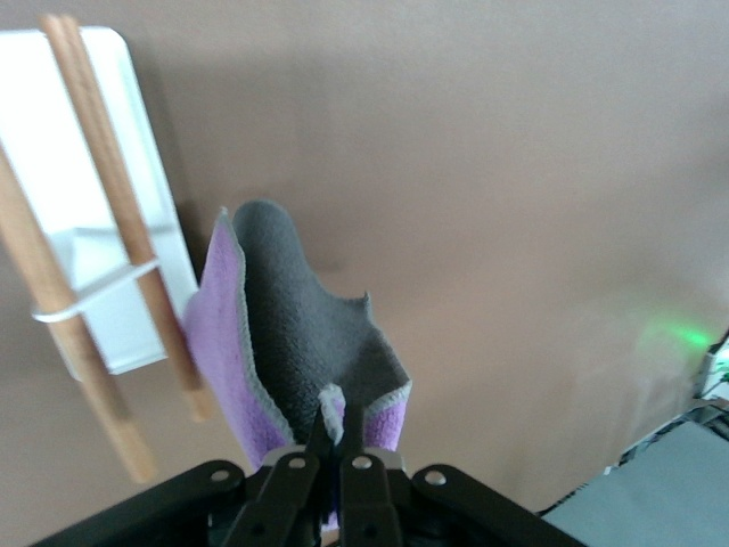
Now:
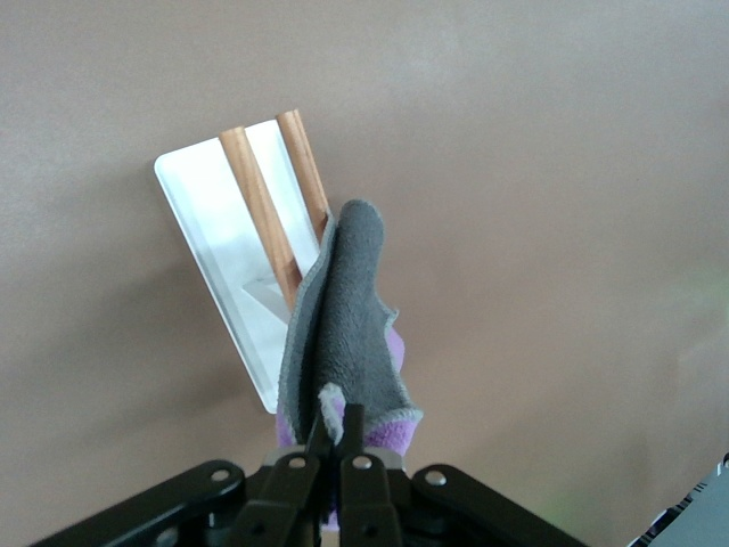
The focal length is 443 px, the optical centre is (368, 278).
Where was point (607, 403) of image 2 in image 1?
[494, 413]
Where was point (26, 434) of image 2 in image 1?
out of view
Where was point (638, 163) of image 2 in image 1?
[578, 174]
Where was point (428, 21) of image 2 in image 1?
out of view
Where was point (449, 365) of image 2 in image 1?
hidden
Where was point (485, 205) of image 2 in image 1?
[390, 189]
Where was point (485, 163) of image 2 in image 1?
[398, 140]
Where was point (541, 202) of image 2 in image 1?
[458, 197]
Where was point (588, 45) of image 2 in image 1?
[548, 27]
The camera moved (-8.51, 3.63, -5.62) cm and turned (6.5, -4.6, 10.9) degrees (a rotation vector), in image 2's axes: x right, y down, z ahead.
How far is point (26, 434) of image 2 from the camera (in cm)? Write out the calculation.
Same point in image 1: out of view, so can't triangulate
Estimated depth ≈ 31.8 cm
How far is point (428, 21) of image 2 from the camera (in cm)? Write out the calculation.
Same point in image 1: out of view, so can't triangulate
Estimated depth ≈ 40.5 cm
